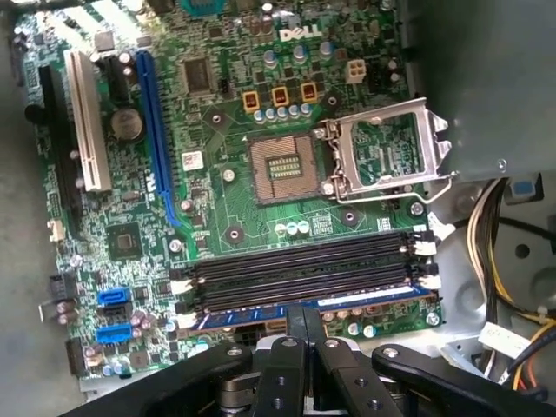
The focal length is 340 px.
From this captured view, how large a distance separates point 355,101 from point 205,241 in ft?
0.432

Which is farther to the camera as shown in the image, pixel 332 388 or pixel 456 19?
pixel 456 19

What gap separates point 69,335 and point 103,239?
68 mm

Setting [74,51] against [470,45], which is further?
[74,51]

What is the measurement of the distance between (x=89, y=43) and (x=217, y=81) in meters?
0.087

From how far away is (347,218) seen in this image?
0.221 meters

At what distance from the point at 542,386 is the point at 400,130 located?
6.89 inches

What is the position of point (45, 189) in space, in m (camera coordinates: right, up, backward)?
(-0.153, 0.015, -0.223)

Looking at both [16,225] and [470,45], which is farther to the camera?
[16,225]

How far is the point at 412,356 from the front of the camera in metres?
0.106

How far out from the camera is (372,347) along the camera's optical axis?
0.755 feet

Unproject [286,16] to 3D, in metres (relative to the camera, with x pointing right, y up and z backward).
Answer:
(0.005, 0.125, -0.218)

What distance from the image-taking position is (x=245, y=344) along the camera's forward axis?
8.40 inches

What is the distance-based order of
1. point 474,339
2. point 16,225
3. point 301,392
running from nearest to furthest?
point 301,392 → point 16,225 → point 474,339

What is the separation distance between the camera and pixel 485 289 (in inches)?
8.90

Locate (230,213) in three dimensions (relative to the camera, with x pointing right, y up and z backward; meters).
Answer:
(-0.031, 0.000, -0.222)

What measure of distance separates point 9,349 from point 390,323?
8.72 inches

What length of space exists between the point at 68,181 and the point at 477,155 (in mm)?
235

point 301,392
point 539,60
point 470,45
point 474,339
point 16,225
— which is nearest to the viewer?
point 301,392

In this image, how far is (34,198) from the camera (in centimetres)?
21.6

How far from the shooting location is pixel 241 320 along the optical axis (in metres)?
0.199

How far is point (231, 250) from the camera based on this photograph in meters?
0.222

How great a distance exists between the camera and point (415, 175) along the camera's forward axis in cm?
19.9
